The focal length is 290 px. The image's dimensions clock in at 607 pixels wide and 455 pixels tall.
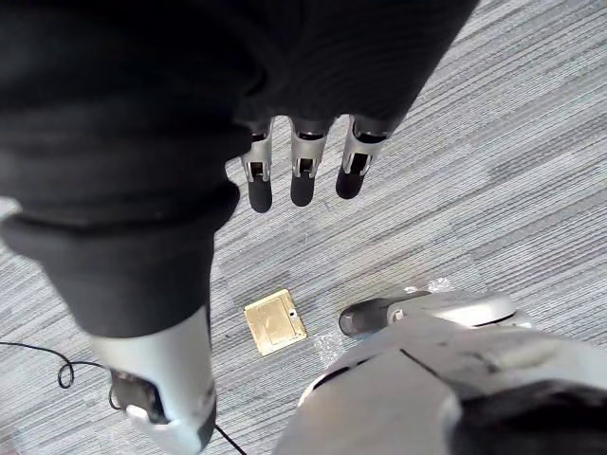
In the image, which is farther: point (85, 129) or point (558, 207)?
point (558, 207)

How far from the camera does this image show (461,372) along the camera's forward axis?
12.1 centimetres

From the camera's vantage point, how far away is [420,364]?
0.454 ft

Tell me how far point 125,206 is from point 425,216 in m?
0.619

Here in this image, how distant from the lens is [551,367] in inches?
4.42

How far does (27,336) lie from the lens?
74.5 centimetres

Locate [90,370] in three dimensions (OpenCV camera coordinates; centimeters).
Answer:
(-51.0, 32.5, 71.2)

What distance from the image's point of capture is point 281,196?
63.8 cm

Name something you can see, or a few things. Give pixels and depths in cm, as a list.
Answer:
- brass floor plate (276, 323): 63.0 cm

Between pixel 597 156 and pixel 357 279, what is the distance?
0.514 meters

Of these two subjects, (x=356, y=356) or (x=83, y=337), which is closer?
(x=356, y=356)

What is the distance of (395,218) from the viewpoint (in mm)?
599

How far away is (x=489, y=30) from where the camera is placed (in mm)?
583

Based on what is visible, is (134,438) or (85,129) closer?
(85,129)

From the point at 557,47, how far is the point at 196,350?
841mm

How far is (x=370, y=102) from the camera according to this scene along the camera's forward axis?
0.085 metres

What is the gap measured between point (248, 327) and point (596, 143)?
78.9 cm

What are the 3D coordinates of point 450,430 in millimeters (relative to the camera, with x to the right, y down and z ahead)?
(48, 60, 89)
